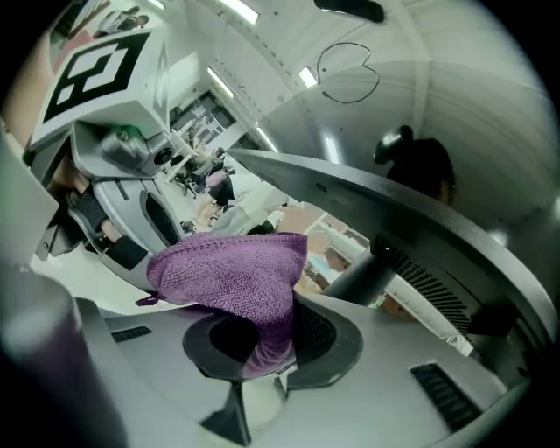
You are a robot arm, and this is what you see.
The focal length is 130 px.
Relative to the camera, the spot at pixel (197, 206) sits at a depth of 2551 millimetres.
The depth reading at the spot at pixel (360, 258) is 158 millimetres.
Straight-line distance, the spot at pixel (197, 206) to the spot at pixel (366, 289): 3047 millimetres.
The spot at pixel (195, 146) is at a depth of 1939 millimetres.
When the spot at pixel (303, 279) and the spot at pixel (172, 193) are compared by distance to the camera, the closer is the spot at pixel (303, 279).
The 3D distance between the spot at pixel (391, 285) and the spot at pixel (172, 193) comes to 3423 millimetres.
